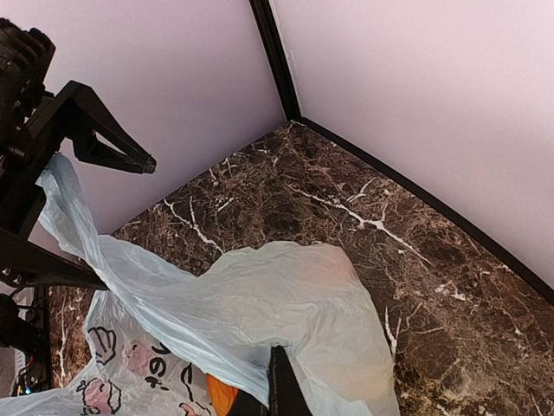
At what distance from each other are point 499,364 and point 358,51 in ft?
1.567

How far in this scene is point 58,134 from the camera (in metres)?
0.162

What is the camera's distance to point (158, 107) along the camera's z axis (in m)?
0.553

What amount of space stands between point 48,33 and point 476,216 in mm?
767

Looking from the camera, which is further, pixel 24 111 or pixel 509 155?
pixel 509 155

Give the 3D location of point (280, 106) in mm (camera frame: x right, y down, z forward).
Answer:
(29, -252, 704)

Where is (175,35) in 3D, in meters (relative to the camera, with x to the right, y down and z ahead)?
(-0.182, -0.336, 0.489)

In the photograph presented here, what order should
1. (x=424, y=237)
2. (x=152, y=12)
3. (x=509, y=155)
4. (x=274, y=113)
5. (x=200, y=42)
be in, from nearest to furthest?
(x=509, y=155)
(x=424, y=237)
(x=152, y=12)
(x=200, y=42)
(x=274, y=113)

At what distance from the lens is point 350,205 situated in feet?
1.520

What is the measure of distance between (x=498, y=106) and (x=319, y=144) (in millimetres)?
371

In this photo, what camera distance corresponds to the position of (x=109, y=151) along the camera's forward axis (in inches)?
7.80

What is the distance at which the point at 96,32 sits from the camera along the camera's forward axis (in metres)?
0.408

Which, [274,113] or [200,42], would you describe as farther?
[274,113]

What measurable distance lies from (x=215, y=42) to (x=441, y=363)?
660 mm

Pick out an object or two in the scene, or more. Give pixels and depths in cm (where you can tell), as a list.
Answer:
- orange fruit (221, 394): 27.6 cm
- film (260, 295)

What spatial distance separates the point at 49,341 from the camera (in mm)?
431

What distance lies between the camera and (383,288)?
0.356 m

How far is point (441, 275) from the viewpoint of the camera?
341mm
